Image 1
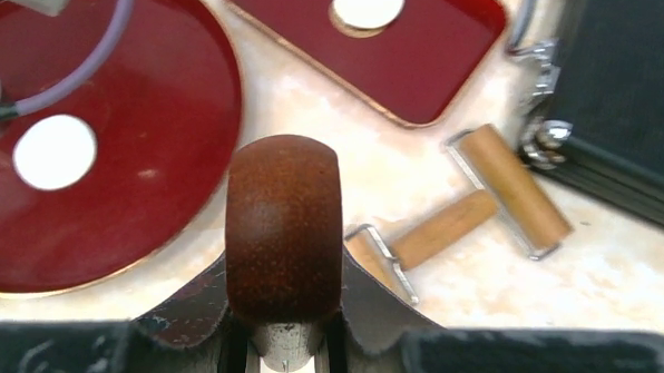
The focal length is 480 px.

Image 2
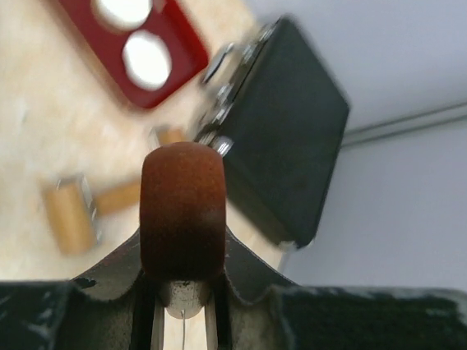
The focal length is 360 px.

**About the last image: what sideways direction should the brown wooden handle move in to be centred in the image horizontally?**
right

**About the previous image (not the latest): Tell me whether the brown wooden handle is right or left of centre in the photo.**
right

